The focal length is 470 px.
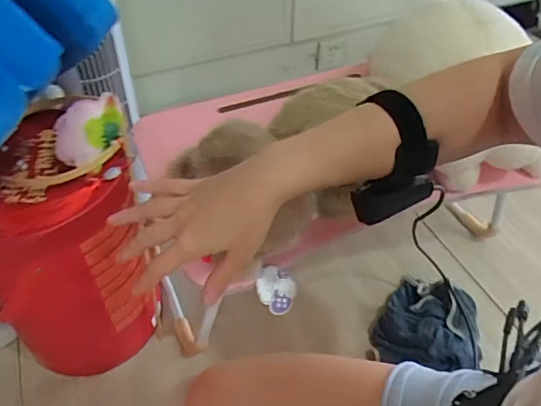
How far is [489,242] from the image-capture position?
0.967 meters

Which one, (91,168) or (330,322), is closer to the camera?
(91,168)

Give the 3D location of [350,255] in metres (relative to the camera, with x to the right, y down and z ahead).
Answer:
(0.153, 0.101, 0.918)

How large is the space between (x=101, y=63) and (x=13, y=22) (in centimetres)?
33.6

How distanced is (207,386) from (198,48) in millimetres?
938

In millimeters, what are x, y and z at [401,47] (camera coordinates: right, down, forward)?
(208, -248, 770)

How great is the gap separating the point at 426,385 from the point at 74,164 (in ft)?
1.570

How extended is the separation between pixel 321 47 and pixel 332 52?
57mm

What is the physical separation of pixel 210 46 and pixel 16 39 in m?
0.872

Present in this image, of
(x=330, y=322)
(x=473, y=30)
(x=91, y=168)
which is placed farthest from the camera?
(x=330, y=322)

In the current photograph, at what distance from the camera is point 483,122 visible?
0.383m

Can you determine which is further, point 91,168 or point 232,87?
point 232,87

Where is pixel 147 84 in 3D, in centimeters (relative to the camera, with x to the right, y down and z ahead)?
(-37.3, -35.9, 142.0)

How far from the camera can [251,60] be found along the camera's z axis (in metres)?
1.346

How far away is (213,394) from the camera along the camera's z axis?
23.72 inches

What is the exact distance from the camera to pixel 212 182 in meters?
0.404

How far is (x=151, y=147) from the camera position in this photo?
0.930 meters

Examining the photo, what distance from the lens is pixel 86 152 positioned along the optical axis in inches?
21.59

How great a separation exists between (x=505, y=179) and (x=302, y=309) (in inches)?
16.87

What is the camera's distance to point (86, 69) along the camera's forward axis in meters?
0.739

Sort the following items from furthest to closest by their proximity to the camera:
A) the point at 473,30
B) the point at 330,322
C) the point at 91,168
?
the point at 330,322
the point at 473,30
the point at 91,168

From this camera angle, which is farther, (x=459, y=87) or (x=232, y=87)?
(x=232, y=87)

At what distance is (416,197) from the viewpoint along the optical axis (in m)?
0.431
